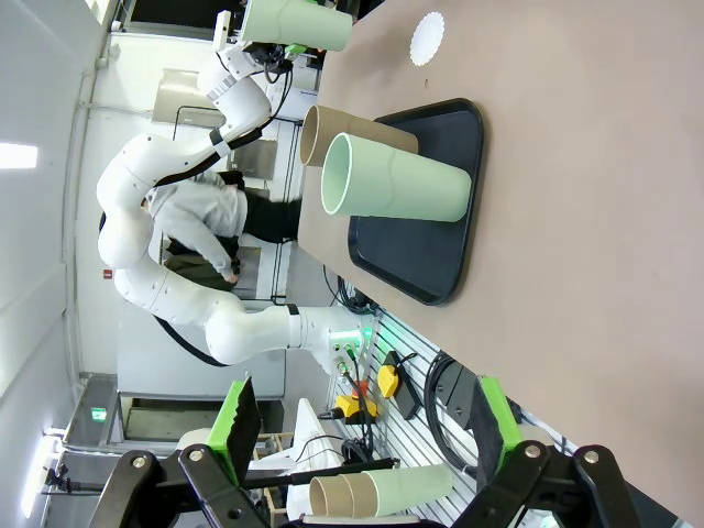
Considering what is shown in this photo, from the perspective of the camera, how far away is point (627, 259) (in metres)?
0.26

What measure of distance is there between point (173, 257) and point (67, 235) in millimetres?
1243

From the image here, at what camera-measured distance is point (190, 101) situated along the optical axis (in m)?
3.68

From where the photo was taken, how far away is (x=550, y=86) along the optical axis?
1.093 feet

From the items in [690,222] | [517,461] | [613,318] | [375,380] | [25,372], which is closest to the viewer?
[517,461]

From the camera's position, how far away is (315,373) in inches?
130.56

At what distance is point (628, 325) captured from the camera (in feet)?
0.85

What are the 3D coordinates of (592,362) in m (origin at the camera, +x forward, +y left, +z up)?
(0.287, -0.200, -0.073)

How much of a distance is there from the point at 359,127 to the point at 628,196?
0.36 metres

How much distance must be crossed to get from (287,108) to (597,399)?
412.8 centimetres

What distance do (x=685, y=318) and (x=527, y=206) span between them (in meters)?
0.20

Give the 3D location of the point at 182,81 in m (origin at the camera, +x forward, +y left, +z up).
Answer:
(3.595, 1.795, 2.032)

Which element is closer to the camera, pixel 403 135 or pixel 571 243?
pixel 571 243

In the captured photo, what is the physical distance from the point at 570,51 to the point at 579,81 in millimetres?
39

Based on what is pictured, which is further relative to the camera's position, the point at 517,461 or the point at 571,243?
the point at 571,243

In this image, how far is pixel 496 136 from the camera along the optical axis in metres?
0.41

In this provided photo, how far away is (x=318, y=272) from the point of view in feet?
11.83

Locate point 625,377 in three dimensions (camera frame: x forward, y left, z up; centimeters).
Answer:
(25.5, -21.3, -8.0)

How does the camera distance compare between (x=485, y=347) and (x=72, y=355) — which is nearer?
(x=485, y=347)

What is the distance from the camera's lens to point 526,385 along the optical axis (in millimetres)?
355

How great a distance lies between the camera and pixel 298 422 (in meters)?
1.28

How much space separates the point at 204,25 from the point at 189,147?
159.38 inches

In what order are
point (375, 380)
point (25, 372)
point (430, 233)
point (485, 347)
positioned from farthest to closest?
1. point (25, 372)
2. point (375, 380)
3. point (430, 233)
4. point (485, 347)
